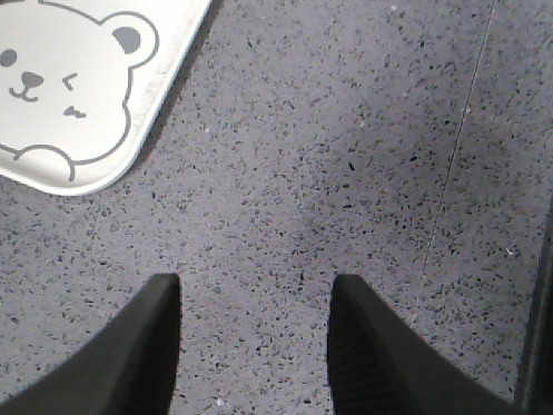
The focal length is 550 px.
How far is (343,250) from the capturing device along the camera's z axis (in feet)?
0.904

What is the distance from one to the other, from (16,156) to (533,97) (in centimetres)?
27.7

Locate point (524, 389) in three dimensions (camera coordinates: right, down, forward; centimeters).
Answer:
(11.2, 8.2, 26.0)

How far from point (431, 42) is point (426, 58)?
0.011 meters

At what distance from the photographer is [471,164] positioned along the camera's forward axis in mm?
294

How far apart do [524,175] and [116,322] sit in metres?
0.259

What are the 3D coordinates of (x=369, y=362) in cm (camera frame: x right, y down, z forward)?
(1.4, 2.3, 8.4)

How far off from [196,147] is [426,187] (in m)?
0.121

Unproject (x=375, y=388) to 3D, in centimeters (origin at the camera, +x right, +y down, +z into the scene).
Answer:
(1.3, 2.4, 7.6)

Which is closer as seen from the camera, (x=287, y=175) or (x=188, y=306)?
(x=188, y=306)

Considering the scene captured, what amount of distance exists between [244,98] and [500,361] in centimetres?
18.0

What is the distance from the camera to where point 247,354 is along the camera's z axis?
259 mm

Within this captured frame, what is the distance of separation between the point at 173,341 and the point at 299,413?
178mm

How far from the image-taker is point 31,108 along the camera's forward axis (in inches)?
10.93

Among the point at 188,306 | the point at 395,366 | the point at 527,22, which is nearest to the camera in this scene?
the point at 395,366

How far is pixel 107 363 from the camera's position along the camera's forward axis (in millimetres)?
80

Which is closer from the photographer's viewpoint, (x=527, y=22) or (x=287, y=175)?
(x=287, y=175)

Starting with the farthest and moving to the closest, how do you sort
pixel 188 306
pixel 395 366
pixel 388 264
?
1. pixel 388 264
2. pixel 188 306
3. pixel 395 366

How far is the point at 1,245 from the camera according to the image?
0.854ft

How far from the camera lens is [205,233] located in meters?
0.271

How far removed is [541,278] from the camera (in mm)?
279

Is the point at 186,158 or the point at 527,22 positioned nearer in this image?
the point at 186,158

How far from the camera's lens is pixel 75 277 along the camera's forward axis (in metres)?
0.260
